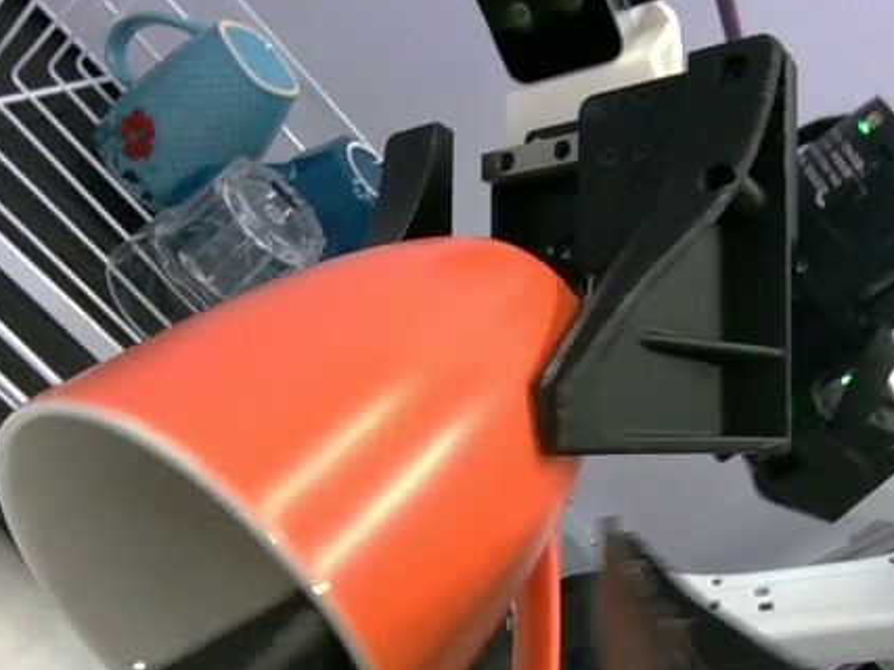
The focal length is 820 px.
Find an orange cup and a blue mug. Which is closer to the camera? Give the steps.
Orange cup: at (325, 436), depth ≈ 11.9 cm
Blue mug: at (214, 101), depth ≈ 45.2 cm
Depths: 11.9 < 45.2
Answer: orange cup
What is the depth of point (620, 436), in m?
0.166
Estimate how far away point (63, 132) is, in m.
0.475
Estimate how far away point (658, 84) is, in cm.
21.9
